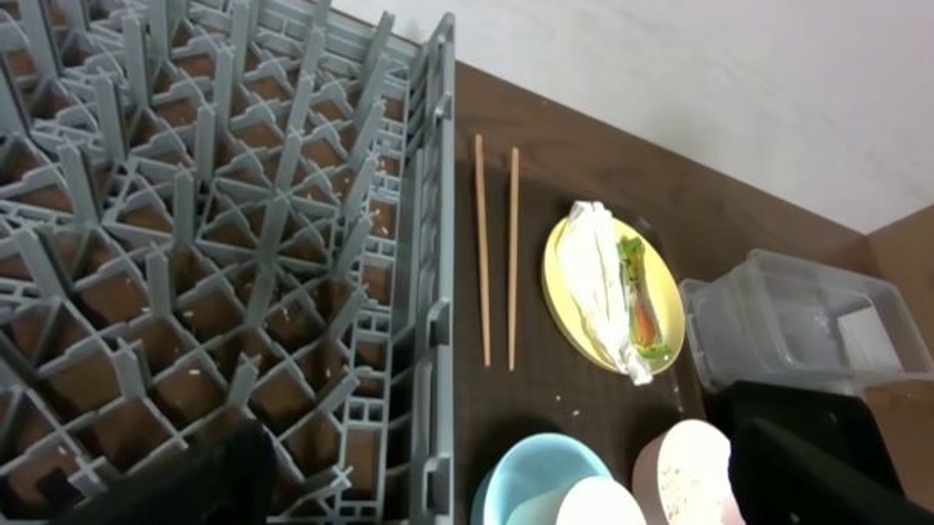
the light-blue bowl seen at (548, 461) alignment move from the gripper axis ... right: 40 millimetres, down: 226 millimetres
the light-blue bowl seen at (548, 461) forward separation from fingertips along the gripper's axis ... 207 millimetres
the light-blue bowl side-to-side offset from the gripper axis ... right: 40 millimetres
